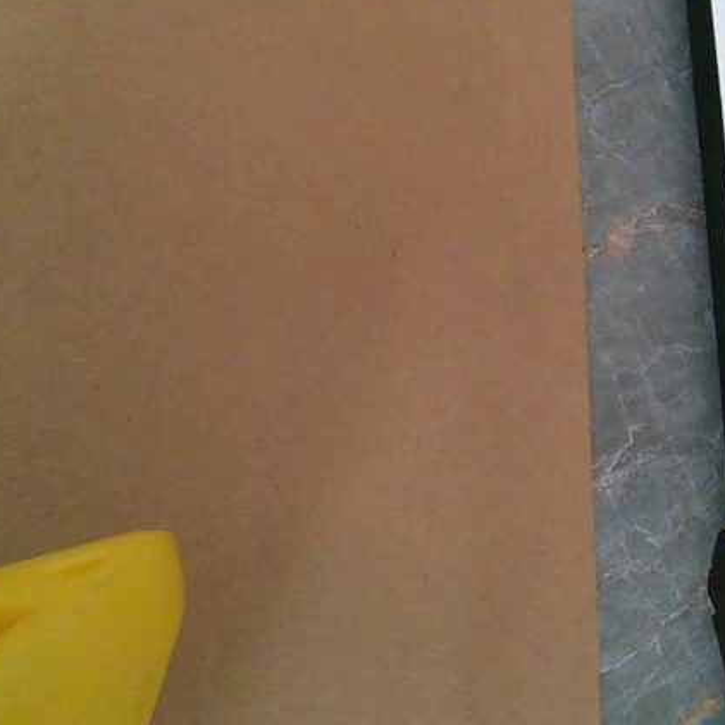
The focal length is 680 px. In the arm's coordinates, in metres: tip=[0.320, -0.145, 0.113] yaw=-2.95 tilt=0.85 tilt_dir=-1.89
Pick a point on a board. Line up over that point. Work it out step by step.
Board: pixel (238, 243)
Going straight down, the gripper lands at: (268, 531)
Error right in the image ≈ -0.013 m
Error up in the image ≈ 0.079 m
Image right, in the arm's axes = (cos(yaw), sin(yaw)) = (cos(-2.95), sin(-2.95)) = (-0.982, -0.190)
Image up, in the arm's axes = (-sin(yaw), cos(yaw)) = (0.190, -0.982)
Move = error right × image right + error up × image up = -0.013 × (-0.982, -0.190) + 0.079 × (0.190, -0.982) = (0.028, -0.075) m
Target = tip + move = (0.320, -0.145) + (0.028, -0.075) = (0.348, -0.220) m
Distance to move = √(0.028² + (-0.075)²) = 0.080 m
Already lined up (within 0.02 m)? 0.080 ≥ 0.02, so no
